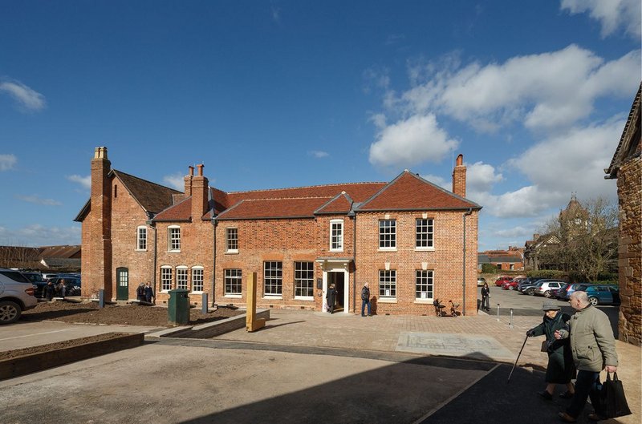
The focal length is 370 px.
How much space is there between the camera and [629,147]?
40.9 ft

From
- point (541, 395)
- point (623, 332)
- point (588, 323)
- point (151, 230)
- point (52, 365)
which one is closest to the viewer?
point (588, 323)

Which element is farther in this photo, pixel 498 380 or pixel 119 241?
pixel 119 241

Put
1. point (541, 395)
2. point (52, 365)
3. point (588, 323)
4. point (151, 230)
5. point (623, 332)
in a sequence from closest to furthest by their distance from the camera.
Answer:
point (588, 323)
point (541, 395)
point (52, 365)
point (623, 332)
point (151, 230)

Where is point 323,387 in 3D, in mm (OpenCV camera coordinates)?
(55, 3426, 7121)

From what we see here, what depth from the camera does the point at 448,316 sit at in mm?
18562

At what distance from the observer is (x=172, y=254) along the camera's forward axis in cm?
2494

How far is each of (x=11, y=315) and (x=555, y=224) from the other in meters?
51.6

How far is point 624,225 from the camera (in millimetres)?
12461

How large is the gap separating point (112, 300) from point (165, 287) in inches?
165

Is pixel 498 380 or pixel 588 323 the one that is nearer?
pixel 588 323

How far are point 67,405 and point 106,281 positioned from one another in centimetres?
2227

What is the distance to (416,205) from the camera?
1988cm

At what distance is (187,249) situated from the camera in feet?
80.9

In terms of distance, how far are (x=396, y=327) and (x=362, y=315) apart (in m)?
3.94

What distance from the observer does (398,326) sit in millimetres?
15344

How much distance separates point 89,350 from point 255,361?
4.33m

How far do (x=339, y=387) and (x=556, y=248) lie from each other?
4461cm

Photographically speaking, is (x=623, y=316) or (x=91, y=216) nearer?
(x=623, y=316)

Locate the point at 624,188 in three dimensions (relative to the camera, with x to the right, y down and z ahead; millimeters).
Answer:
(10457, -801, 12578)

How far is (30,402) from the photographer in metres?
6.22

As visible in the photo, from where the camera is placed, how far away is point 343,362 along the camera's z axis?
355 inches

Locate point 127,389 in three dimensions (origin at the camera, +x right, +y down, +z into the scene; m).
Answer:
(-3.65, 3.36, 6.89)
